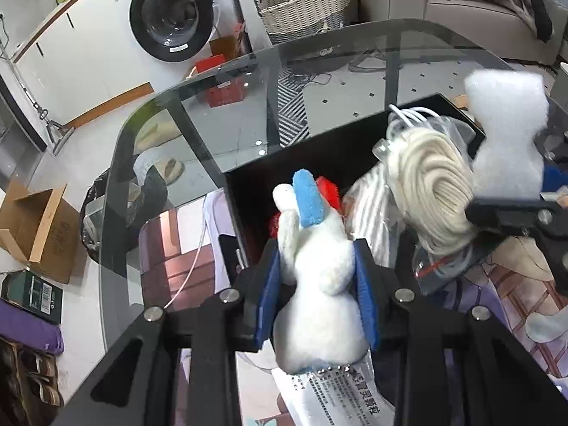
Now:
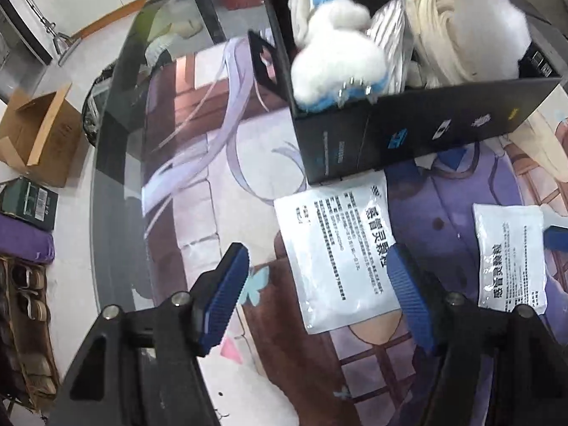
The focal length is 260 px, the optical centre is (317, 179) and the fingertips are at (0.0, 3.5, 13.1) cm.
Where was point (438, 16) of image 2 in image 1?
[424, 182]
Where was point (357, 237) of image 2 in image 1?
[346, 396]
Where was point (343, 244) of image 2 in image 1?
[335, 402]
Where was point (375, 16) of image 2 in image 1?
[360, 187]
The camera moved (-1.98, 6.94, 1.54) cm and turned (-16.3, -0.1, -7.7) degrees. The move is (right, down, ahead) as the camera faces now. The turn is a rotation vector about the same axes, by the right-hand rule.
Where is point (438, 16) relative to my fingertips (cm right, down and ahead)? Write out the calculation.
Same point in image 1: (424, 182)
Lens distortion: too large to triangulate
Depth by eye ≈ 11.6 cm
Right of the camera ≈ 7.0 cm
Down from the camera ≈ -9.4 cm
Offset = (right, down, depth) − fingertips = (7.0, -9.4, 11.6) − (0.0, 3.5, 13.1) = (7.0, -12.9, -1.5) cm
Between the fingers? no
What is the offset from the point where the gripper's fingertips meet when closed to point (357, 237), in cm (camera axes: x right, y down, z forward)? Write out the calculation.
Same point in image 1: (346, 396)
Lens distortion: too large to triangulate
Depth by eye ≈ 14.3 cm
Right of the camera = (x − centre x) × depth / focal length = (357 − 317) × 14.3 / 260 = 2.2 cm
Down from the camera = (y − centre y) × depth / focal length = (237 − 179) × 14.3 / 260 = 3.2 cm
Offset = (right, down, depth) − fingertips = (2.2, 3.2, 14.3) − (0.0, 3.5, 13.1) = (2.2, -0.3, 1.2) cm
Between the fingers? maybe
